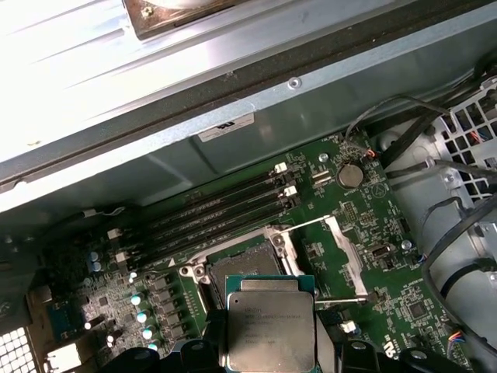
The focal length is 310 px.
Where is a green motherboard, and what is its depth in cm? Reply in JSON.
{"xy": [314, 210], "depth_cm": 26.3}
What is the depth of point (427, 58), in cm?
17.1
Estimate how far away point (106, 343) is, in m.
0.26
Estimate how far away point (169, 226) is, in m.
0.27
